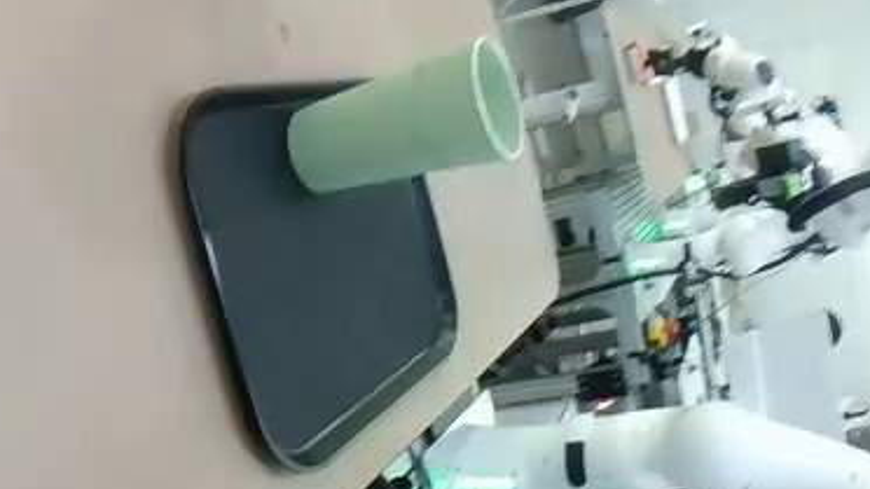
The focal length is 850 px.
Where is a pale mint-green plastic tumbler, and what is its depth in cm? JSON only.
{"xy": [440, 115], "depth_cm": 55.0}
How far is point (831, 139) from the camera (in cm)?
98.2
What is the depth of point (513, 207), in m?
1.059
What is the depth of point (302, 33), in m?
0.664
